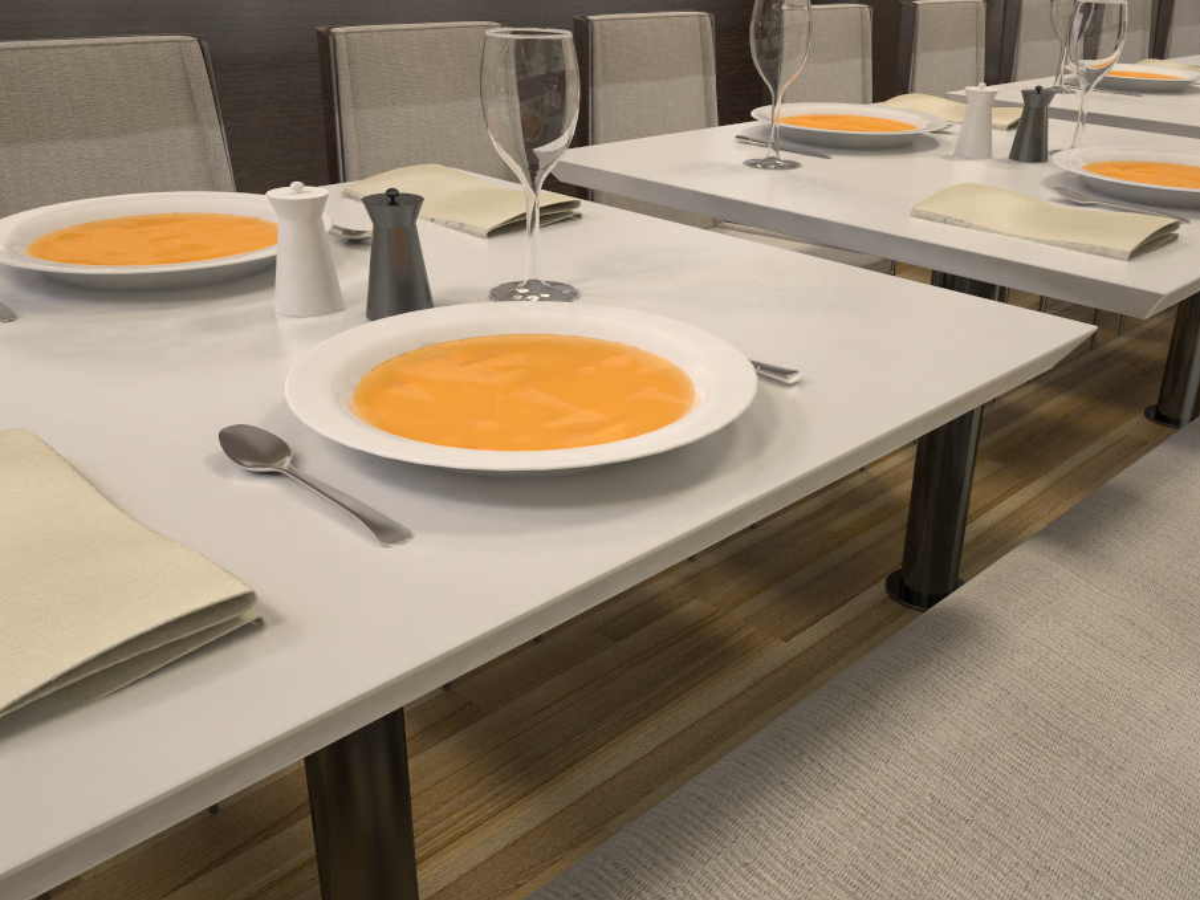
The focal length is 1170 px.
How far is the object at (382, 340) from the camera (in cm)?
82.2
